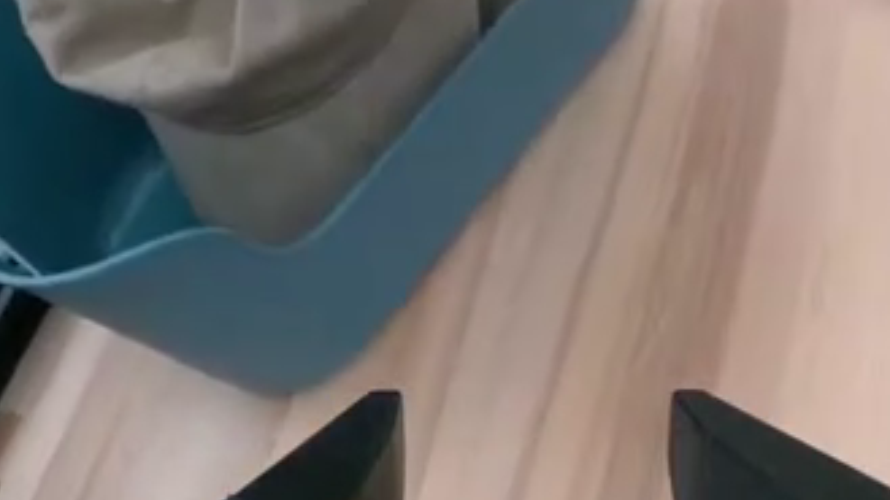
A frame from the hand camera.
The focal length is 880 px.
tool tip to the bin near 263,277 - 146 mm.
